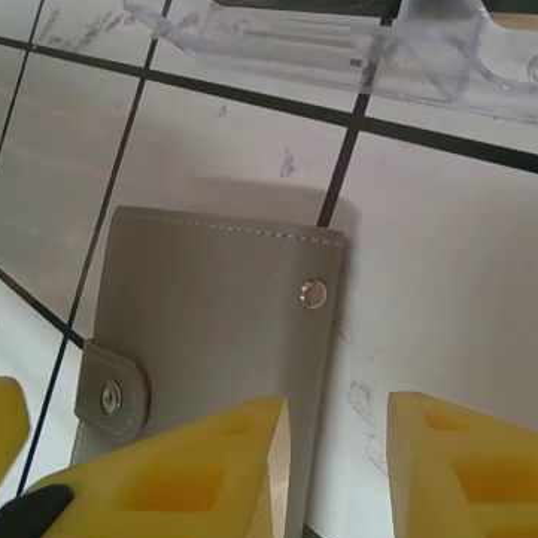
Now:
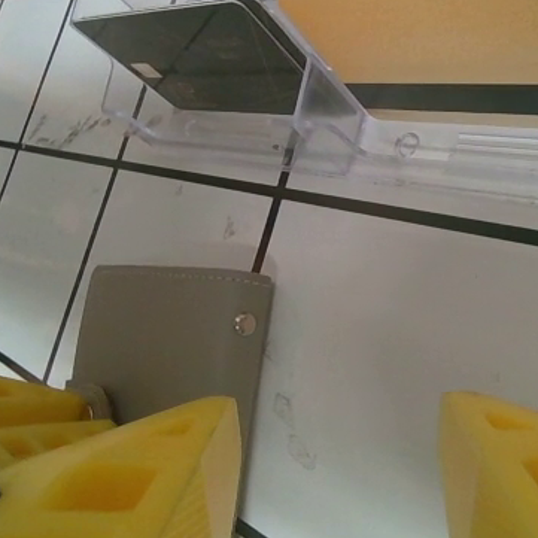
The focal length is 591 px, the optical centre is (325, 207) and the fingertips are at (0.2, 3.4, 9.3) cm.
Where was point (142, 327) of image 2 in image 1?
[180, 288]
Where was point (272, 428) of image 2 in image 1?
[348, 424]
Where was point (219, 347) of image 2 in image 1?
[279, 323]
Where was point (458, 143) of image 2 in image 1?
out of view
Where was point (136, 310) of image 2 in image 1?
[172, 267]
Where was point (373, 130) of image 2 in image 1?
[496, 43]
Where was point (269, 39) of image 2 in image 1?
out of view
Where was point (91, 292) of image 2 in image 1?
[112, 241]
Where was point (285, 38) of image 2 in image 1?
out of view
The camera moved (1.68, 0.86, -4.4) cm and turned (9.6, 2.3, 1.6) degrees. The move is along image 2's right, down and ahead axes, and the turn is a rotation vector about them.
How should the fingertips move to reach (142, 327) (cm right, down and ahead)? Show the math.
Same point in image 1: (180, 288)
Lens distortion: small
Corrected for the turn = (180, 288) rotated by (-9.6, -2.3, -1.6) degrees = (152, 398)
Disparity in y = 398 - 327 = 71 px
Pixels from centre = 398 - 207 = 191 px
Depth = (focal length · move down - pixels from centre · move ahead) / disparity = (591 · 0.86 - 191 · (-4.4)) / 71 = (508.26 - (-840.4)) / 71 = 1348.66 / 71 = 19.0 cm
Right of the camera = (x - centre x) · depth / focal length = (142 - 325) · 19.0 / 591 = -5.9 cm
Down from the camera = (y - centre y) · depth / focal length = (327 - 207) · 19.0 / 591 = 3.9 cm
From the fingertips = (right, down, depth) - fingertips = (-5.9, 3.9, 19.0) - (0.2, 3.4, 9.3) = (-6.1, 0.5, 9.7) cm
If I closed now, would that point be between the fingertips? no
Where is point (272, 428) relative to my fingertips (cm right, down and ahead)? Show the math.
Same point in image 1: (348, 424)
Lens distortion: small
Corrected for the turn = (348, 424) rotated by (-9.6, -2.3, -1.6) degrees = (333, 544)
Disparity in y = 544 - 428 = 116 px
Pixels from centre = 544 - 207 = 337 px
Depth = (focal length · move down - pixels from centre · move ahead) / disparity = (591 · 0.86 - 337 · (-4.4)) / 116 = (508.26 - (-1482.8)) / 116 = 1991.06 / 116 = 17.2 cm
Right of the camera = (x - centre x) · depth / focal length = (272 - 325) · 17.2 / 591 = -1.5 cm
Down from the camera = (y - centre y) · depth / focal length = (428 - 207) · 17.2 / 591 = 6.4 cm
From the fingertips = (right, down, depth) - fingertips = (-1.5, 6.4, 17.2) - (0.2, 3.4, 9.3) = (-1.7, 3.0, 7.9) cm
If I closed now, would that point be between the fingertips? no
